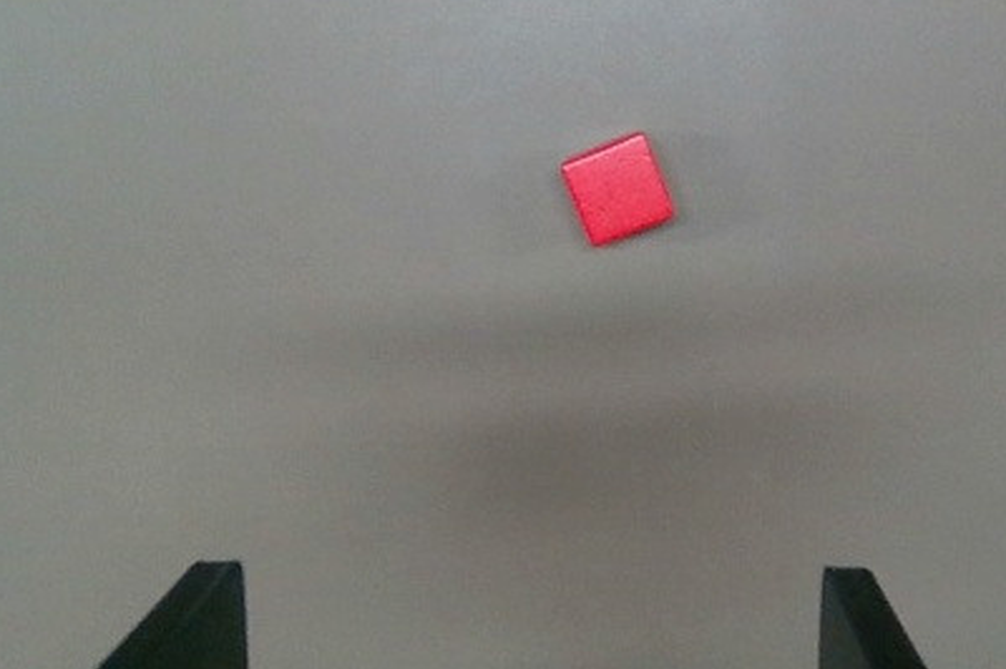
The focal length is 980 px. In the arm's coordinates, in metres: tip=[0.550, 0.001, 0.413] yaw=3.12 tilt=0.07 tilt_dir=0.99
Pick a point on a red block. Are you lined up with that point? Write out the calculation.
Red block: at (617, 182)
Where the gripper would land: (607, 229)
Gap right in the image ≈ 0.005 m
Gap up in the image ≈ 0.026 m
Image right, in the arm's axes = (cos(yaw), sin(yaw)) = (cos(3.12), sin(3.12)) = (-1.000, 0.022)
Image up, in the arm's axes = (-sin(yaw), cos(yaw)) = (-0.022, -1.000)
Move = gap right * image right + gap up * image up = 0.005 * (-1.000, 0.022) + 0.026 * (-0.022, -1.000) = (-0.006, -0.026) m
Goal = tip + move = (0.550, 0.001) + (-0.006, -0.026) = (0.544, -0.025) m
Length of the move = sqrt((-0.006)^2 + (-0.026)^2) = 0.027 m
Lined up (within 0.02 m)? 0.027 >= 0.02, so no
